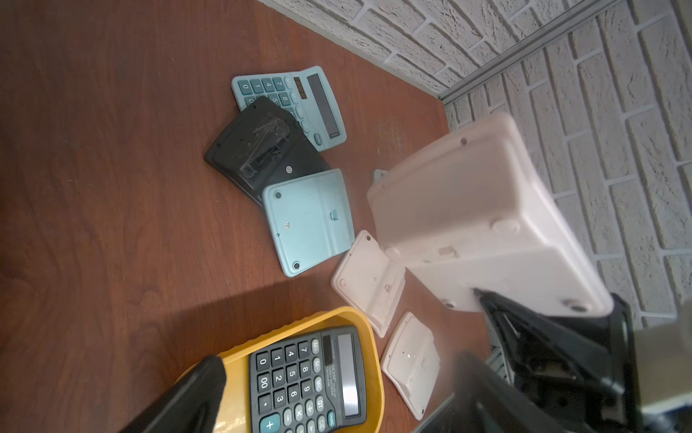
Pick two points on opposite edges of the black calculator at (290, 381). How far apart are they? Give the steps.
Physical size ≈ 15.0 cm
Opposite edges: (249, 384), (364, 377)
Apparent size = √((364 - 249)² + (384 - 377)²) = 115 px
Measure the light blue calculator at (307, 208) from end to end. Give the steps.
Physical size ≈ 11.5 cm
Opposite edges: (299, 178), (322, 261)
Apparent size = √((322 - 299)² + (261 - 178)²) = 86 px
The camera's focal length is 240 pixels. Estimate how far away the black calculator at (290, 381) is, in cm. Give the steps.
Distance = focal length × physical size / apparent size = 240 × 15.0 / 115 = 31.3 cm
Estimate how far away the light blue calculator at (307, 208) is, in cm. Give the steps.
Distance = focal length × physical size / apparent size = 240 × 11.5 / 86 = 32.1 cm
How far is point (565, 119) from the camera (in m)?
0.57
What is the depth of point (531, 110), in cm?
62.2
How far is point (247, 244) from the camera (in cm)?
31.4
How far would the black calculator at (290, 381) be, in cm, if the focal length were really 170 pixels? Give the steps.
Distance = focal length × physical size / apparent size = 170 × 15.0 / 115 = 22.2 cm
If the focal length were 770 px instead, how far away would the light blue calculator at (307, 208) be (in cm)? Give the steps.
Distance = focal length × physical size / apparent size = 770 × 11.5 / 86 = 103.0 cm
